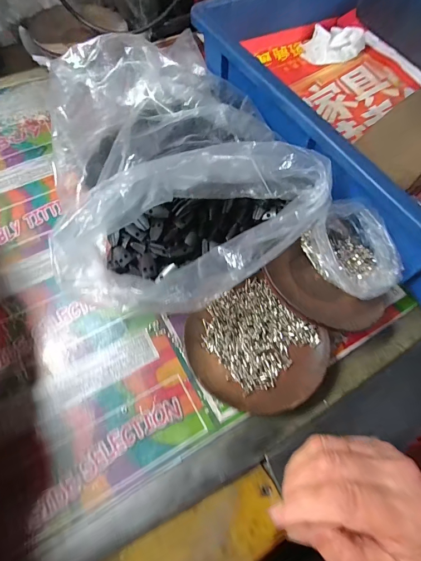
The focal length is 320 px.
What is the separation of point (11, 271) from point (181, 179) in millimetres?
178

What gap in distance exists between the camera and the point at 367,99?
16.13 inches

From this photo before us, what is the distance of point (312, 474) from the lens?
0.185 metres

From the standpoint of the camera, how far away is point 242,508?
227 millimetres

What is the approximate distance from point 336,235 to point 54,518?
0.320 metres

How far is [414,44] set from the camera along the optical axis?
17.01 inches

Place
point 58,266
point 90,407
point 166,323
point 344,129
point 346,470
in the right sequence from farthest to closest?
point 344,129, point 166,323, point 90,407, point 58,266, point 346,470

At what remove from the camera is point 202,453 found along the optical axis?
235mm

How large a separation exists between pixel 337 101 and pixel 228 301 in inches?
12.30

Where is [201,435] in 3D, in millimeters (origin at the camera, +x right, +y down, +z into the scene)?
(-6, 116, 242)

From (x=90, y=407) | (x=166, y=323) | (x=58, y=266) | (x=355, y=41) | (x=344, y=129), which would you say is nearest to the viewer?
(x=58, y=266)

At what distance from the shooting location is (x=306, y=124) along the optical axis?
284 millimetres

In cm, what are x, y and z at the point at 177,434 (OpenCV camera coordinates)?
(-2.4, 11.6, 24.2)

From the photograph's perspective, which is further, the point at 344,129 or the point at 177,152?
the point at 344,129

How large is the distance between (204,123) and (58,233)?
0.168 m

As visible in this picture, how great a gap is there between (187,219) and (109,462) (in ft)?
0.686

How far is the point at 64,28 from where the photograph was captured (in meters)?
0.423

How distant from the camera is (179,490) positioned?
8.80 inches

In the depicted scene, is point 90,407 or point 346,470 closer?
point 346,470

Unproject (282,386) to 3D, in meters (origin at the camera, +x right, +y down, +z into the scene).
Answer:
(0.056, 0.083, 0.251)

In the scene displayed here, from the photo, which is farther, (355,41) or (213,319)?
(355,41)

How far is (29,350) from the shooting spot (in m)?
0.267

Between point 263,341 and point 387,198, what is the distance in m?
0.148
